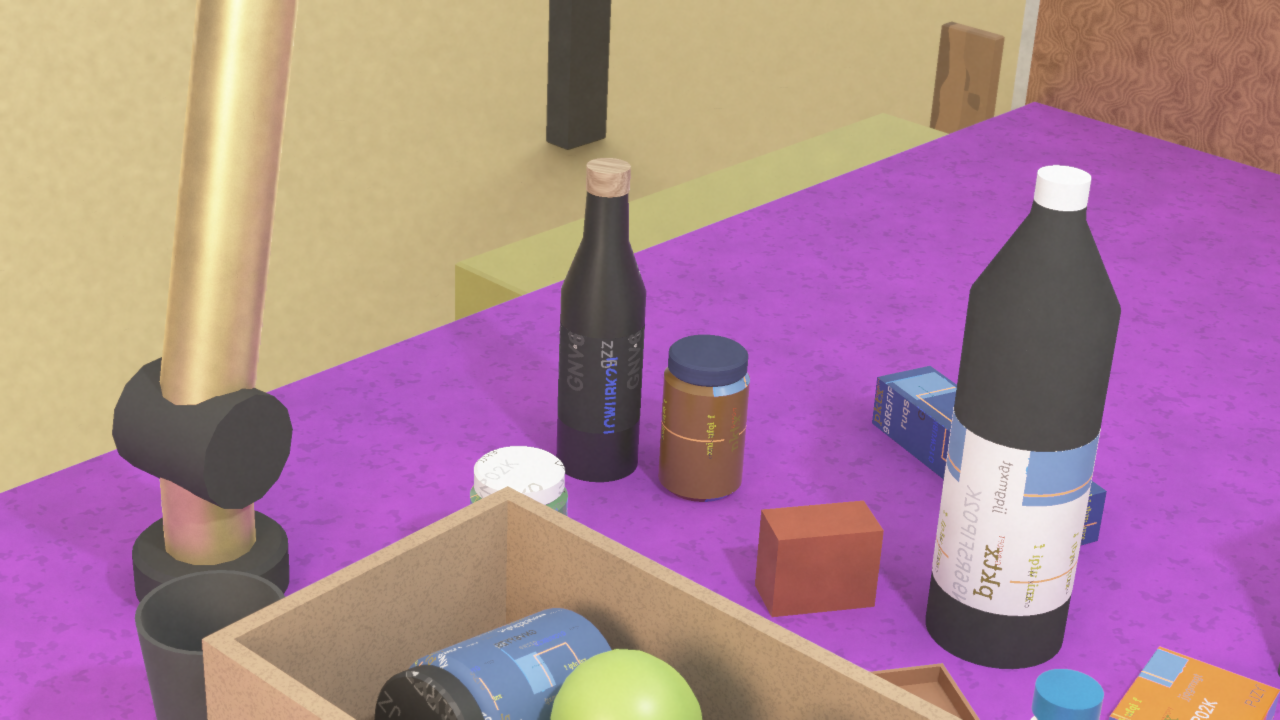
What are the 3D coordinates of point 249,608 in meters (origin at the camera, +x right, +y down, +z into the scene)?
(-0.213, 0.136, 1.027)

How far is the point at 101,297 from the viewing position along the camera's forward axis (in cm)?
357.7

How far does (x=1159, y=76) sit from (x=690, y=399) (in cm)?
98.8

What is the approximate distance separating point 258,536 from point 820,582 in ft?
1.184

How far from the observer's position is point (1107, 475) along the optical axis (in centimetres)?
139.3

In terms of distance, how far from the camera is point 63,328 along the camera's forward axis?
11.325 ft

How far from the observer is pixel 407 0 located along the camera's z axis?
215.17 inches

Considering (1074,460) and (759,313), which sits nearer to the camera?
(1074,460)

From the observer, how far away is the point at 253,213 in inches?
43.25

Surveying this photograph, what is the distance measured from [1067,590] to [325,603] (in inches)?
19.19

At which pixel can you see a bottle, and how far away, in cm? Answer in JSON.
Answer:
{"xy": [1024, 435], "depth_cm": 109.5}

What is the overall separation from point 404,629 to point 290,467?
411 mm

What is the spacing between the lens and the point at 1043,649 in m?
1.169

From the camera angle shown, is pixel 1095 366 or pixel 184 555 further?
pixel 184 555

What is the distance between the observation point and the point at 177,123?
4.453 m

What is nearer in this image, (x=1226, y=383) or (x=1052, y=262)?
(x=1052, y=262)

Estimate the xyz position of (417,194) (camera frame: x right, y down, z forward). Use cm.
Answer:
(-48.8, -36.3, 411.9)

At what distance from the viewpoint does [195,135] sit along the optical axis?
1084 millimetres
